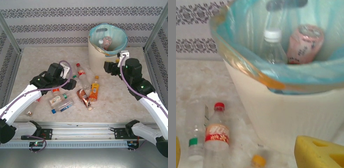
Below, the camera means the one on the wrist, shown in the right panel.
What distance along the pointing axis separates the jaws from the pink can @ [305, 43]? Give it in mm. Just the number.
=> 288
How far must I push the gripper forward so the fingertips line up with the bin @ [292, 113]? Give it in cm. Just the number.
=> 13.7
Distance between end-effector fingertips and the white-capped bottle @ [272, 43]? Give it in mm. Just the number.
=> 256
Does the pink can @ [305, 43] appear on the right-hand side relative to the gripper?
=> Yes.
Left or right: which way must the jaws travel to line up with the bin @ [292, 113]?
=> right
